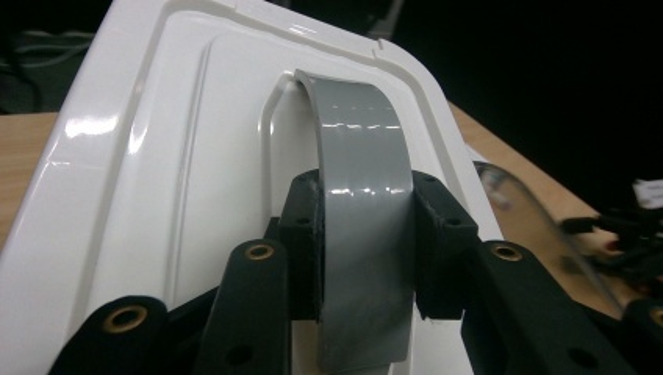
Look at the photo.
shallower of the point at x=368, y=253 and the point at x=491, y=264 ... The point at x=491, y=264.
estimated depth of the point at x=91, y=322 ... 5 centimeters.
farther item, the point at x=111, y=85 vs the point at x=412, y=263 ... The point at x=111, y=85.
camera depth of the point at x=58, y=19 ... 157 centimeters.
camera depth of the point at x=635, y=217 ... 45 centimeters.
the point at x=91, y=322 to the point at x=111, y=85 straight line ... 9 centimeters.
